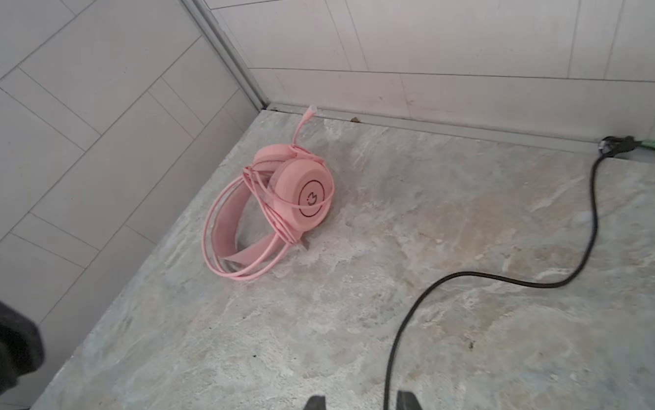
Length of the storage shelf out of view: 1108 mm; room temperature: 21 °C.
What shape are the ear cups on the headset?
The ear cups are round.

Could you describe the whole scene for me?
A pink headset with its cable wrapped around it lies on a mottled grey surface near the corner of two pale, panelled walls. A black cable curves across the surface on the right, and dark parts poke in at the left and bottom edges.

Find the real distance, not the image one, between the pink headset at pixel <305, 195> and the spot at pixel <594, 138>.
40.0 centimeters

What's the range from the camera to the pink headset at pixel <305, 195>?
47.2 centimeters

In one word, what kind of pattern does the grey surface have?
Marbled

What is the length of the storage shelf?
The storage shelf is 1108 mm long.

